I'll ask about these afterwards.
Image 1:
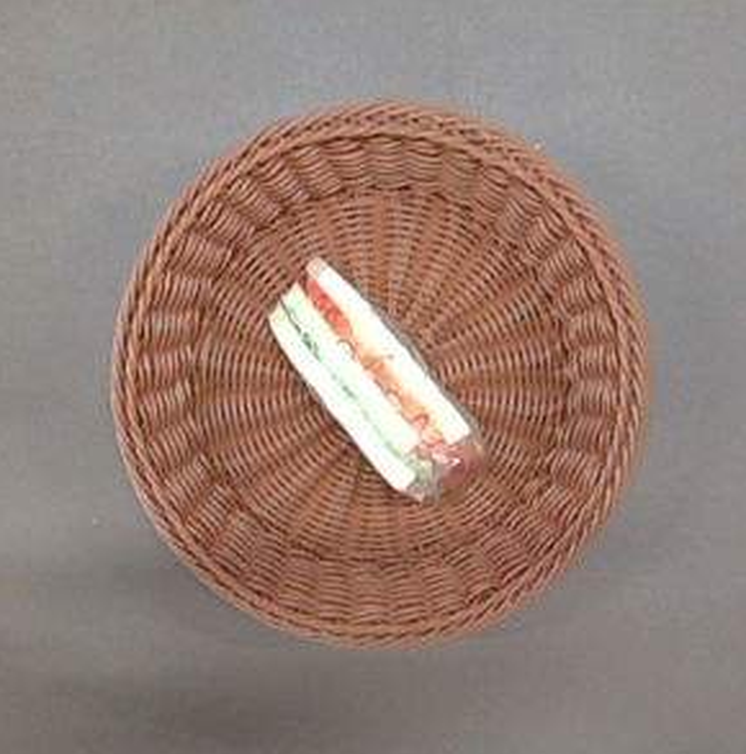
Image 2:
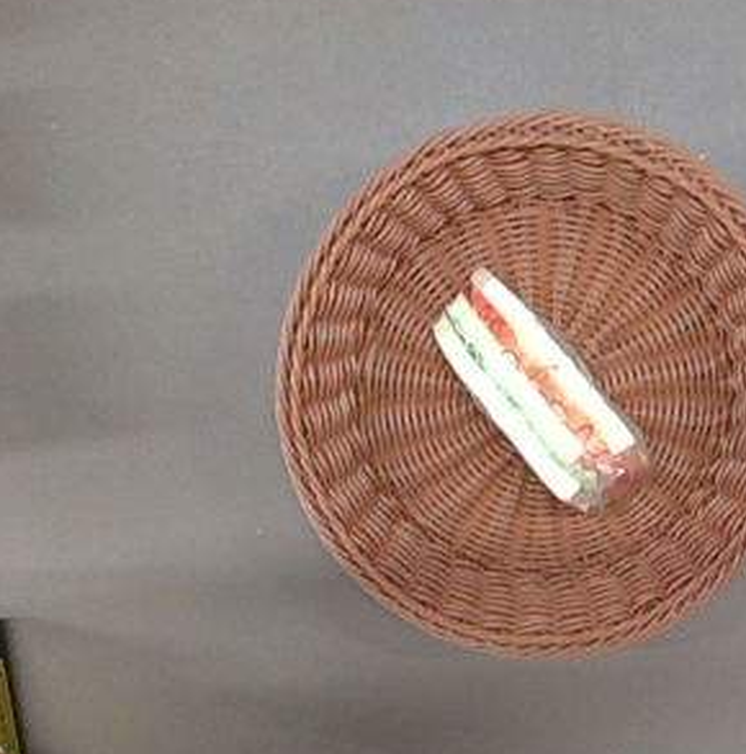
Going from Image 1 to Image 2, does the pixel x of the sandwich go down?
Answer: no
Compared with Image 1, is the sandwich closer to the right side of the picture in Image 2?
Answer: yes
